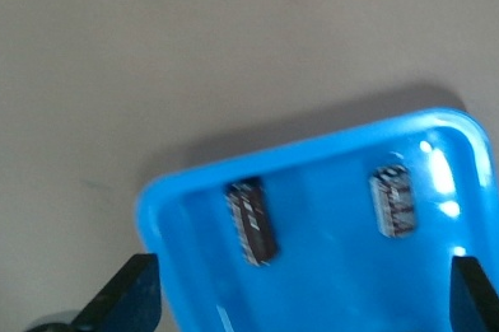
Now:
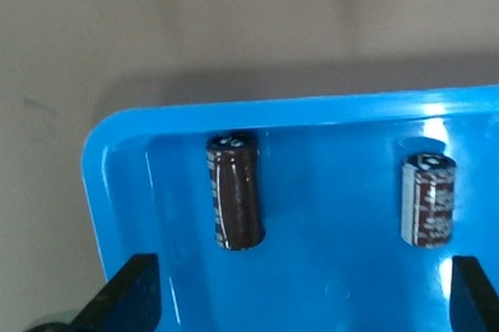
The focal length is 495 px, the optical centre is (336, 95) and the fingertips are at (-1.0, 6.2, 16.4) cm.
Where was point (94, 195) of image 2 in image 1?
[149, 244]
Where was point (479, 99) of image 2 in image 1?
[417, 122]
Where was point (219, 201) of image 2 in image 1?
[242, 231]
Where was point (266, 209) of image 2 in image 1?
[278, 230]
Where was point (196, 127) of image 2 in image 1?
[214, 180]
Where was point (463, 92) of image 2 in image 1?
[405, 118]
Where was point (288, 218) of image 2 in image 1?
[296, 233]
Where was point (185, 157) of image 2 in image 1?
[211, 203]
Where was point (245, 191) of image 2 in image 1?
[259, 220]
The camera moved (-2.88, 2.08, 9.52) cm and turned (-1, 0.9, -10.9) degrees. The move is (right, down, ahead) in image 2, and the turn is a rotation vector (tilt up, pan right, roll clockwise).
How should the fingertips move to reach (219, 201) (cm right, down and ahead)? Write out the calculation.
In image 1: (242, 231)
Lens distortion: small
With the camera's turn undone = (242, 231) rotated by (1, -0.9, 10.9) degrees = (211, 201)
Parallax in x = 211 − 219 = -8 px, too small to triangulate
Depth ≈ 26.5 cm
Right of the camera = (x − centre x) × depth ÷ focal length = (219 − 336) × 26.5 ÷ 495 = -6.3 cm
Down from the camera = (y − centre y) × depth ÷ focal length = (201 − 95) × 26.5 ÷ 495 = 5.7 cm
Offset = (right, down, depth) − fingertips = (-6.3, 5.7, 26.5) − (-1.0, 6.2, 16.4) = (-5.3, -0.5, 10.1) cm
Would the fingertips close on that exact spot? no
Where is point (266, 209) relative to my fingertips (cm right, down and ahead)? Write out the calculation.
In image 1: (278, 230)
Lens distortion: small
With the camera's turn undone = (278, 230) rotated by (1, -0.9, 10.9) degrees = (247, 207)
Parallax in x = 247 − 266 = -19 px
Pixels from centre = 247 − 336 = -89 px
Depth = (focal length × move right − pixels from centre × move ahead) ÷ parallax = (495 × (-2.88) − (-89) × 9.52) ÷ (-19) = (-1425.6 − (-847.28)) ÷ (-19) = -578.32 ÷ (-19) = 30.4 cm
Right of the camera = (x − centre x) × depth ÷ focal length = (266 − 336) × 30.4 ÷ 495 = -4.3 cm
Down from the camera = (y − centre y) × depth ÷ focal length = (209 − 95) × 30.4 ÷ 495 = 7.0 cm
Offset = (right, down, depth) − fingertips = (-4.3, 7.0, 30.4) − (-1.0, 6.2, 16.4) = (-3.3, 0.8, 14.0) cm
Would the fingertips close on that exact spot? no
